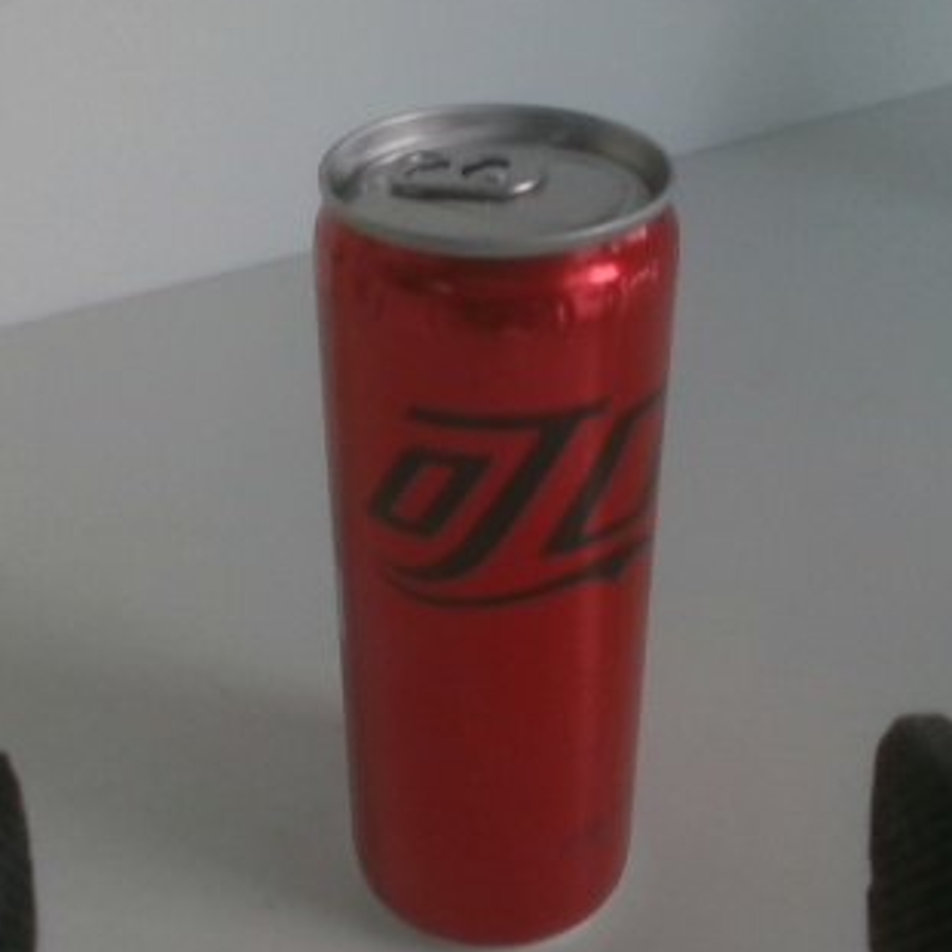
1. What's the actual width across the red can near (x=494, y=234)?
I'd say 52 mm.
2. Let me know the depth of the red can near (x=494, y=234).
About 182 mm from the camera.
